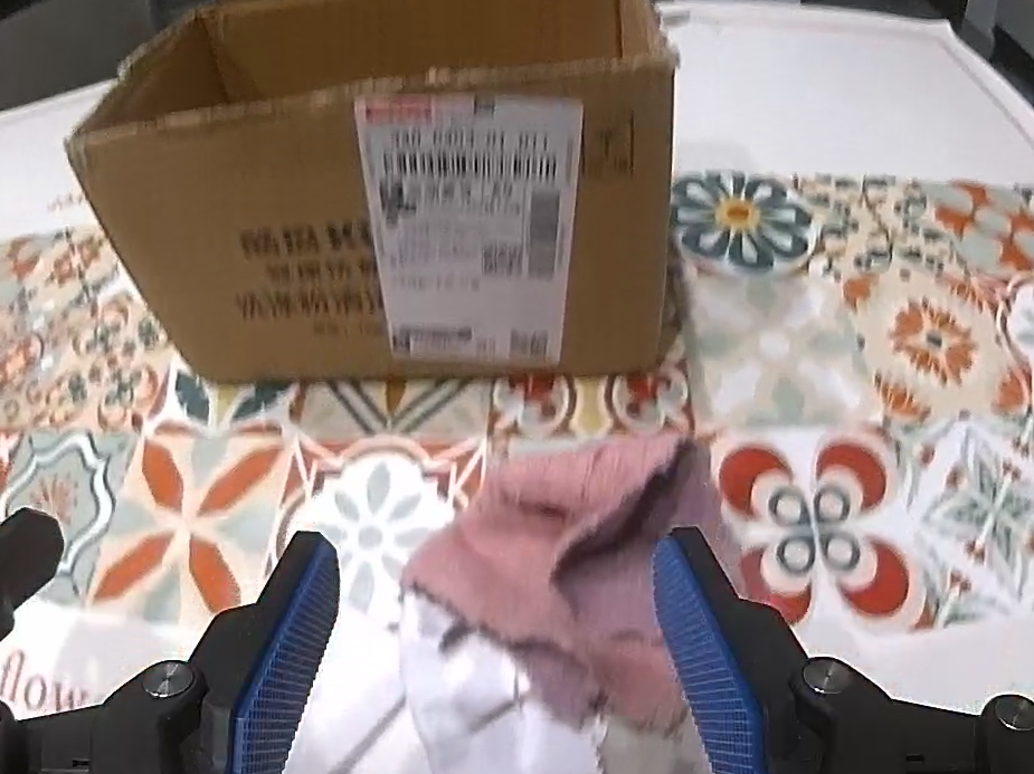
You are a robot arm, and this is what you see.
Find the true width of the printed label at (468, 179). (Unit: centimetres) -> around 7.2 centimetres
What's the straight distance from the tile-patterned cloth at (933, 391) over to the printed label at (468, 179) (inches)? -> around 9.2 inches
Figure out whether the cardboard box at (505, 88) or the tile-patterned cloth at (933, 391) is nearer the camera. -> the cardboard box
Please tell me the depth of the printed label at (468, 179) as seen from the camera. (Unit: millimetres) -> around 226 millimetres
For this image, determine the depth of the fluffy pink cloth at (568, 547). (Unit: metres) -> around 0.209 metres
